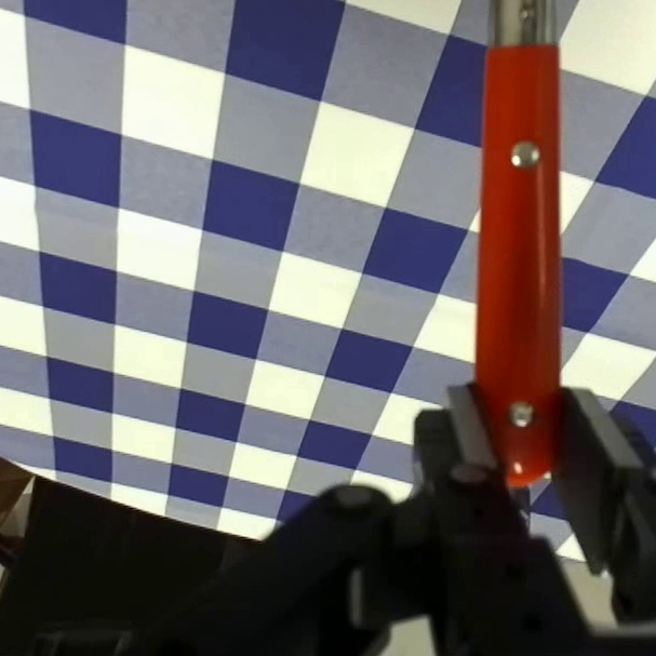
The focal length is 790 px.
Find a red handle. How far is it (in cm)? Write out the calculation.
Position in the image: (517, 278)
Endpoints: (479, 265), (559, 265)
Apparent span = 559 - 479 = 80 px
True span ≈ 1.6 cm
Distance = focal length * true span / apparent span = 790 * 1.6 / 80 = 15.8 cm
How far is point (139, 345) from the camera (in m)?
0.461
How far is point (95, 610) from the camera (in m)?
1.271
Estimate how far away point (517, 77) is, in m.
0.152
